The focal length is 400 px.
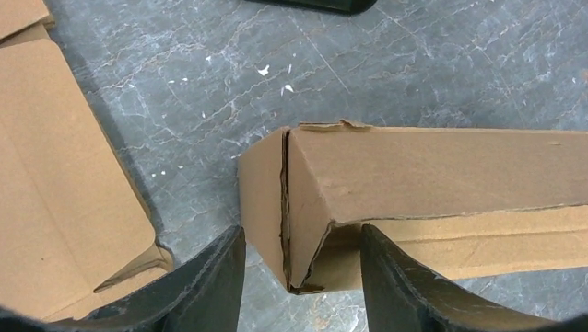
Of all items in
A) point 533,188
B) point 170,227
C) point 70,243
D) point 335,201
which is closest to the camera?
point 335,201

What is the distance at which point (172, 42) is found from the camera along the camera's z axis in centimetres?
32.8

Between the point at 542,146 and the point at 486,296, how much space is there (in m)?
0.22

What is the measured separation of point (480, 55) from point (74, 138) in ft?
1.20

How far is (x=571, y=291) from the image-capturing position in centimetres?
37.5

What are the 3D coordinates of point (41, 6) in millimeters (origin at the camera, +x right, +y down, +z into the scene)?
(-171, -108, 279)

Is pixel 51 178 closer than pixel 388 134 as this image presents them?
No

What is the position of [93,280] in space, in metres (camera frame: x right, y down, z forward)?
(-0.138, 0.079, 0.274)

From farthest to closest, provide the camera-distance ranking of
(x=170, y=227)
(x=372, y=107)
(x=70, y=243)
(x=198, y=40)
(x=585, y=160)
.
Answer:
(x=372, y=107) → (x=198, y=40) → (x=170, y=227) → (x=70, y=243) → (x=585, y=160)

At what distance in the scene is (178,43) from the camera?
0.33m

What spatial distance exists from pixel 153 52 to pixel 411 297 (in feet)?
0.99

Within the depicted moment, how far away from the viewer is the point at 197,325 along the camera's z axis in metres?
0.08

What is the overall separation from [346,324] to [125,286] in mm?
174

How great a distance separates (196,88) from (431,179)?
232mm

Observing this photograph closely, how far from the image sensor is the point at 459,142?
0.18 meters

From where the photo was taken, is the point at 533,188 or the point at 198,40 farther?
the point at 198,40

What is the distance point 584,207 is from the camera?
15.5cm

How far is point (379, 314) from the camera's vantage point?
108 mm

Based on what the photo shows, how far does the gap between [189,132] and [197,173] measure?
0.108ft

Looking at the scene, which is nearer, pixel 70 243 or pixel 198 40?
pixel 70 243

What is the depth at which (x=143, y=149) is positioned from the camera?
12.22 inches

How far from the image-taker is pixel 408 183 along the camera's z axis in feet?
0.46

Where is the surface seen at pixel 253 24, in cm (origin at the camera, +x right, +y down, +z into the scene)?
(-3.4, -12.0, 34.6)
